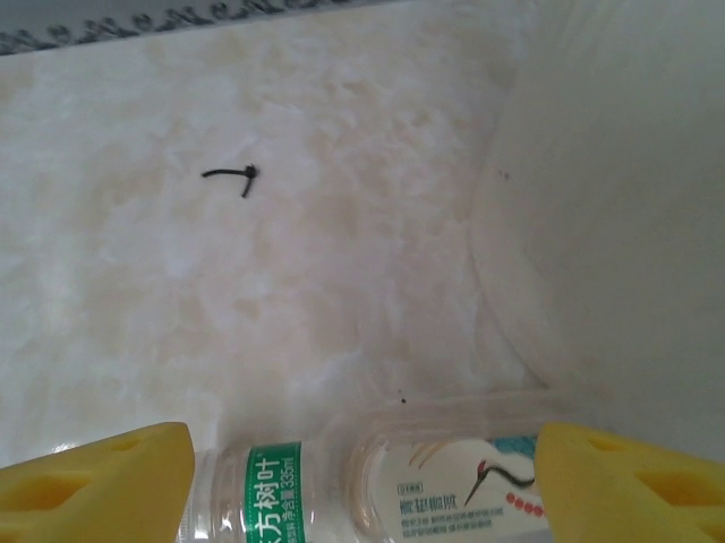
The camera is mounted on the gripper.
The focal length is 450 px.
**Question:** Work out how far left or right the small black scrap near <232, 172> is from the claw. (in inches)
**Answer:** 2.9in left

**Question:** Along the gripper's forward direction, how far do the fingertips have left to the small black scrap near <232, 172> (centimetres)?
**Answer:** approximately 18.2cm

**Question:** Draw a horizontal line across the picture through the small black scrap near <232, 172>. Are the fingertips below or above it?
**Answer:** below

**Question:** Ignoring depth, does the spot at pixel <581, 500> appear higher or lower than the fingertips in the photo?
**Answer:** lower

